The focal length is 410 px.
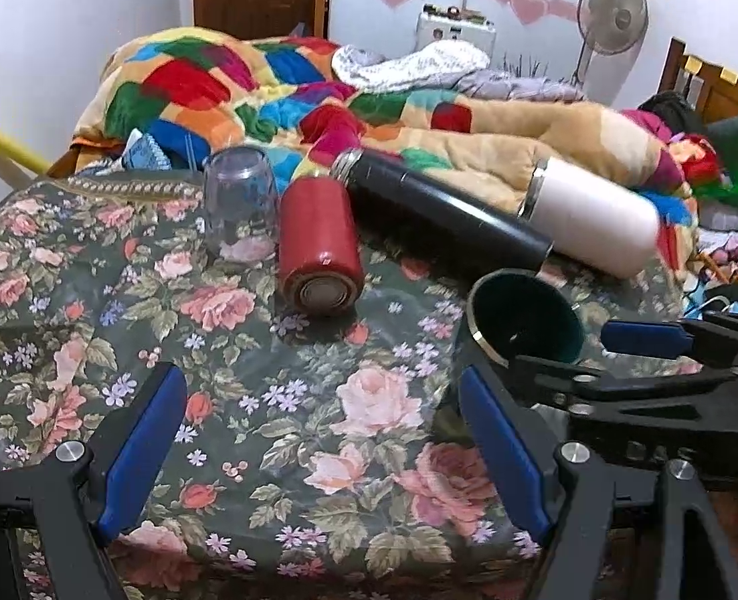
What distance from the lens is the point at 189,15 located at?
2.12 m

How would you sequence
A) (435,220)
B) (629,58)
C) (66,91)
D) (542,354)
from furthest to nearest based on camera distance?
(629,58)
(66,91)
(435,220)
(542,354)

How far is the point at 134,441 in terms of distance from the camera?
2.89 inches

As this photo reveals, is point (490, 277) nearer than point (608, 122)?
Yes

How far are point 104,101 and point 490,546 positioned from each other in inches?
37.02

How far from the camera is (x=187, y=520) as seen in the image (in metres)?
0.20

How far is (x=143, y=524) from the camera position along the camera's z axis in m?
0.19

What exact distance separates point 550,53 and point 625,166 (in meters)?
1.71

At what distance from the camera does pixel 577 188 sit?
0.34 meters

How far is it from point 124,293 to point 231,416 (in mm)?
151

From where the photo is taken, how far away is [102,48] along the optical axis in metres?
1.36

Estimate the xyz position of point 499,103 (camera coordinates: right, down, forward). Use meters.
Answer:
(0.279, -0.395, 0.750)

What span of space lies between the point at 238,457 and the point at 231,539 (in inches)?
2.11

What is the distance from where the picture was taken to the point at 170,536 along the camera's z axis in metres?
0.19

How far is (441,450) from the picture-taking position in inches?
9.82

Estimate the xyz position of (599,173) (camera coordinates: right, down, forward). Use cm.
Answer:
(44.2, -22.4, 66.4)

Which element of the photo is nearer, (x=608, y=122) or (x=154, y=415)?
(x=154, y=415)

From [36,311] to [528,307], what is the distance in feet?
1.37

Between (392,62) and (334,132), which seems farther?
(392,62)

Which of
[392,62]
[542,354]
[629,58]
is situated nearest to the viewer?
[542,354]

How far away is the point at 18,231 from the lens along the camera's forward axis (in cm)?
38.7

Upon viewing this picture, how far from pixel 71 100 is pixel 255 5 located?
1.52 m

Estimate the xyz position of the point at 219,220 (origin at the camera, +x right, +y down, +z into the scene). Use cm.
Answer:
(-12.4, -6.6, 32.3)
